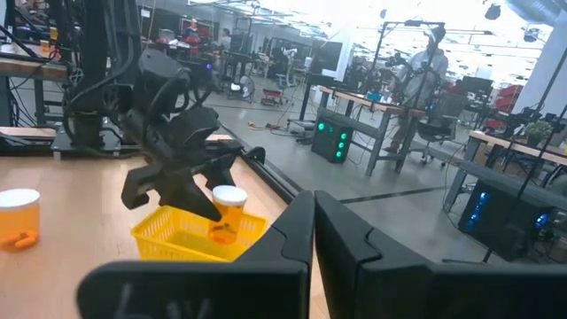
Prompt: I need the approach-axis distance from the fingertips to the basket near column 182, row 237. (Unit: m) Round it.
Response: 0.27m

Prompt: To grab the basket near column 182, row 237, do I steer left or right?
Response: left

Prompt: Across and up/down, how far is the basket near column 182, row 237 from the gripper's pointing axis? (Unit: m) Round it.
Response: 0.17m left, 0.21m down

